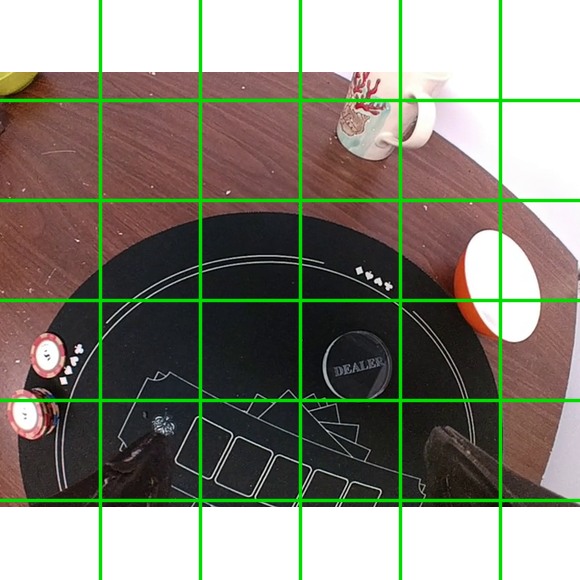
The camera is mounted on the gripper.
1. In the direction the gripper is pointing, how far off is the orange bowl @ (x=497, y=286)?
19.7 cm.
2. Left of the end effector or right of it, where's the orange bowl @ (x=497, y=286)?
Right.
